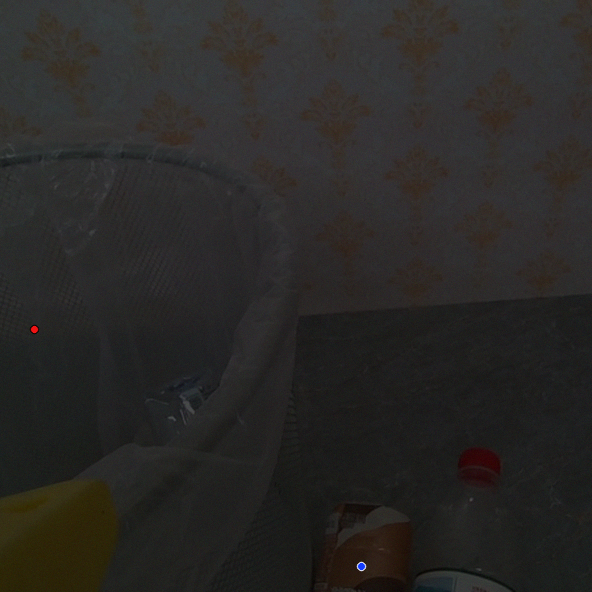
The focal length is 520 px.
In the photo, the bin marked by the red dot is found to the left of the gripper.
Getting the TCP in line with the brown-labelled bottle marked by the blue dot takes 0.005 m to the left and 0.206 m down.
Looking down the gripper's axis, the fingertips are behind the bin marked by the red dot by 0.223 m.
